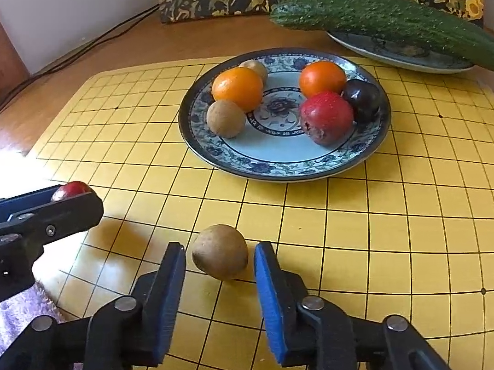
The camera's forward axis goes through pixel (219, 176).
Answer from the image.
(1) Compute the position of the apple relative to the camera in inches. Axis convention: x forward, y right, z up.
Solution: (5.7, -3.4, -0.3)
